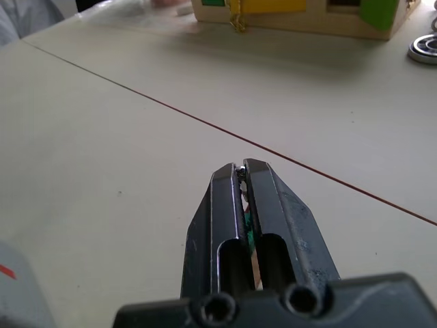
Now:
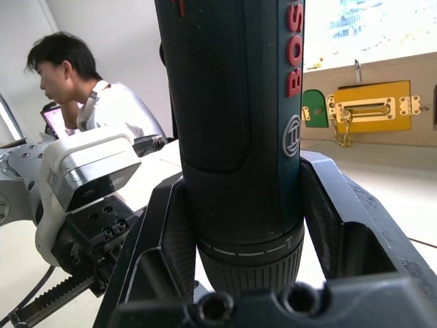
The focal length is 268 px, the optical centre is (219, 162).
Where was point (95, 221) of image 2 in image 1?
out of view
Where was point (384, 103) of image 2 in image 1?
out of view
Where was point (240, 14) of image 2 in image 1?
moved
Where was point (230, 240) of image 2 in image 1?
moved
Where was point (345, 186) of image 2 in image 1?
moved
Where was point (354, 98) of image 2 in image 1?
out of view
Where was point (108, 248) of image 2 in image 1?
out of view
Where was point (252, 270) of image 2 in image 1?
moved
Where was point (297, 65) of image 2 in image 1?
moved
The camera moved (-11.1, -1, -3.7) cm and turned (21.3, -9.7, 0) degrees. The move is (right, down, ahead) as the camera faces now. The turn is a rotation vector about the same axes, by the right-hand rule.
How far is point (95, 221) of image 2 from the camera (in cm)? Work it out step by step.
Match in image 1: out of view, so can't triangulate
Estimated depth ≈ 17.6 cm
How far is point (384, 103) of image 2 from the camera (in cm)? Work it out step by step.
Match in image 1: out of view, so can't triangulate
Estimated depth ≈ 37.3 cm
